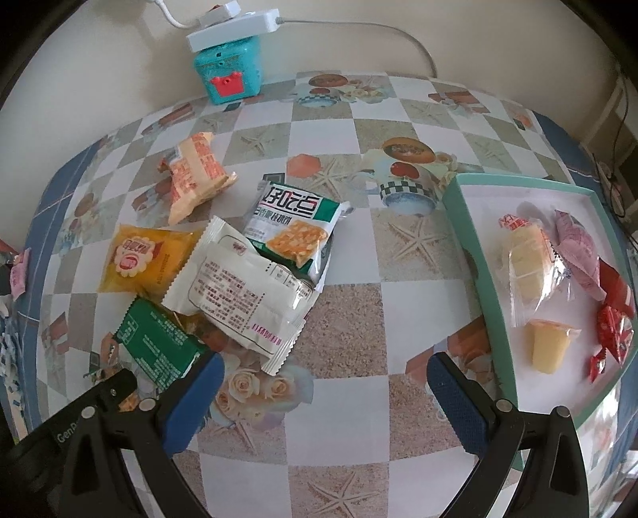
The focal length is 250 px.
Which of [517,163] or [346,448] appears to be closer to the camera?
[346,448]

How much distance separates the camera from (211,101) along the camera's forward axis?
242mm

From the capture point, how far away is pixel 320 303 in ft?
0.52

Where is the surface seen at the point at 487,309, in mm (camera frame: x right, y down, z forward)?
(112, 20, 139)

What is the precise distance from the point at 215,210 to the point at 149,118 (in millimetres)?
300

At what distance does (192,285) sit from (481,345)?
0.19 metres

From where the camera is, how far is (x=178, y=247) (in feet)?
0.45

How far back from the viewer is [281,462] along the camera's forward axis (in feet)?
0.41

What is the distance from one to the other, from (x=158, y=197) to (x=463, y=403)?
0.920 ft

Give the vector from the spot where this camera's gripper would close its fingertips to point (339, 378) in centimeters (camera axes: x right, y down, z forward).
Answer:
(0.9, 2.3, 1.3)

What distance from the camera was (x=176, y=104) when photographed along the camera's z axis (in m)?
0.26

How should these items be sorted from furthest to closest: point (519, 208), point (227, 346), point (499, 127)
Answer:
point (499, 127) > point (519, 208) > point (227, 346)

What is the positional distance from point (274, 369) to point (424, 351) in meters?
0.10

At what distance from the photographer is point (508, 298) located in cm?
12.5

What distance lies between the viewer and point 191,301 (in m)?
0.13

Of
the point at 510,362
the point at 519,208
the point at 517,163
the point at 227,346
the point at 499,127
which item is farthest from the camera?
the point at 499,127

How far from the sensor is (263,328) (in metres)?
0.13

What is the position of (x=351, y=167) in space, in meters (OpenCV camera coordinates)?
(0.024, -0.097, 0.193)

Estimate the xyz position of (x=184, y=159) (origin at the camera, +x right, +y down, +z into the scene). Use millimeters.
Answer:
(-114, -100, 160)

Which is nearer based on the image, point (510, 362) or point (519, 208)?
point (510, 362)

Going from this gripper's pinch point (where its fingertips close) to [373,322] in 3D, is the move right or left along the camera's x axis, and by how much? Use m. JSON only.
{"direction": "right", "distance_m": 0.031}

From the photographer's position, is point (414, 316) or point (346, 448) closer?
point (346, 448)

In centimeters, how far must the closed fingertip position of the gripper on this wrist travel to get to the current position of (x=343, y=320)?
2.9

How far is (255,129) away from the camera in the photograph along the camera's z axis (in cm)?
21.9

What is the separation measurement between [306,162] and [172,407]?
0.663ft

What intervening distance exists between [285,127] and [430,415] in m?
0.28

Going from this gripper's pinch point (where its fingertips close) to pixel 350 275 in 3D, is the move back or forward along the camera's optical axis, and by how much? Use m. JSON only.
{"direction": "forward", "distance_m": 0.034}
